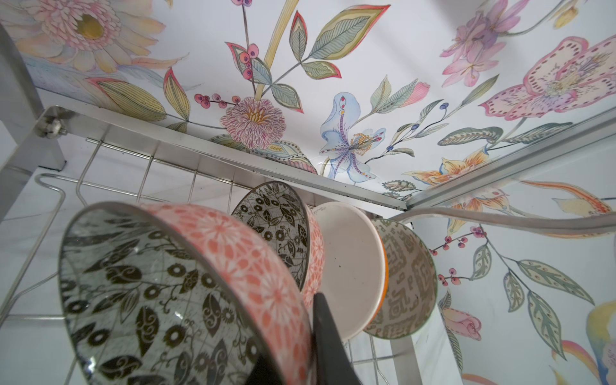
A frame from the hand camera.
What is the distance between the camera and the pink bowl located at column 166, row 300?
107 mm.

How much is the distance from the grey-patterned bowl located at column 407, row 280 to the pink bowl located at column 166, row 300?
253 mm.

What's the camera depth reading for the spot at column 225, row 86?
256 mm.

